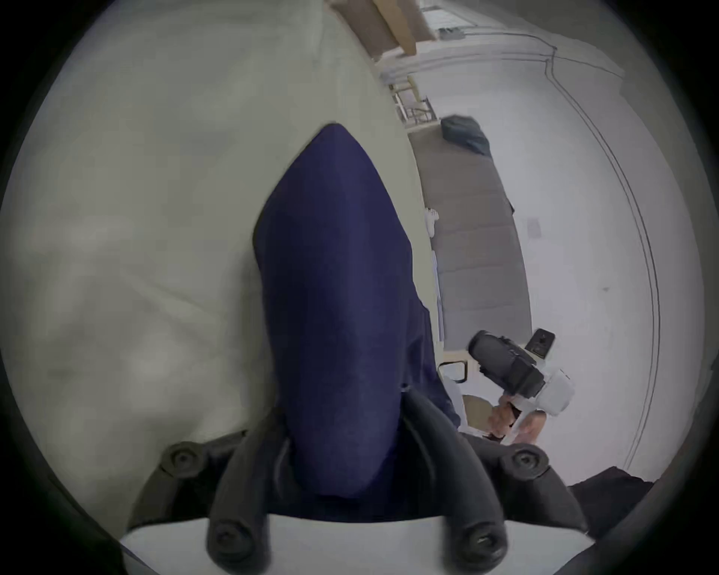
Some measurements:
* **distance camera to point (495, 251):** 73.2 cm.
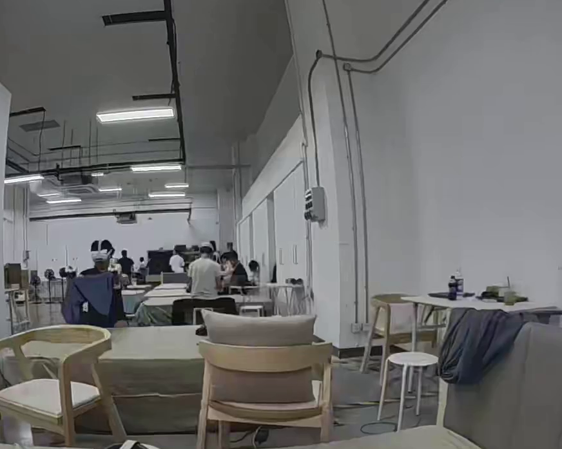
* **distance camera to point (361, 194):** 395.3 cm.
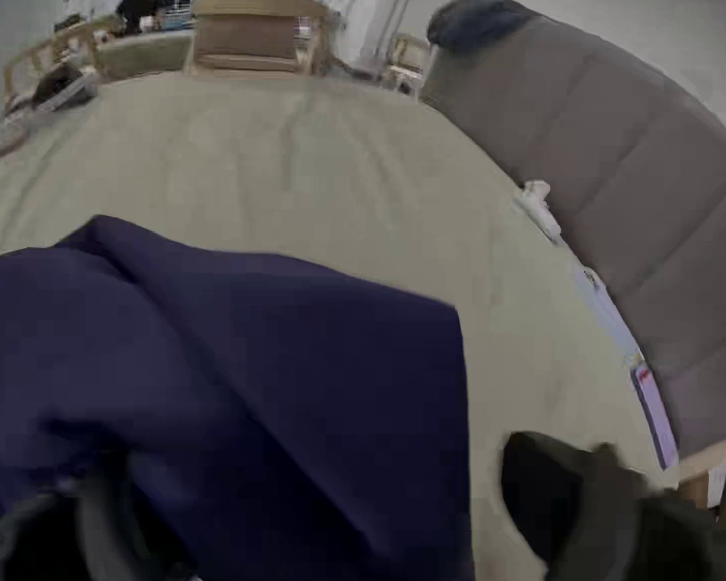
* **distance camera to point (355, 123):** 36.3 cm.
